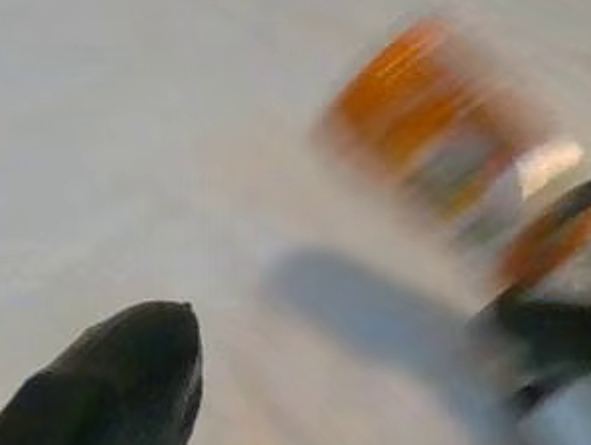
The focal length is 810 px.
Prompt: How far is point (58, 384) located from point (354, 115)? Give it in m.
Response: 0.213 m

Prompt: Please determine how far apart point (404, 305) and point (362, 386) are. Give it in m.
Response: 0.046 m

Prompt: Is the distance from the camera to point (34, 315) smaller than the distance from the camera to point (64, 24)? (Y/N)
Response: Y

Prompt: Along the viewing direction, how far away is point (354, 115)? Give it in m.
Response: 0.280 m

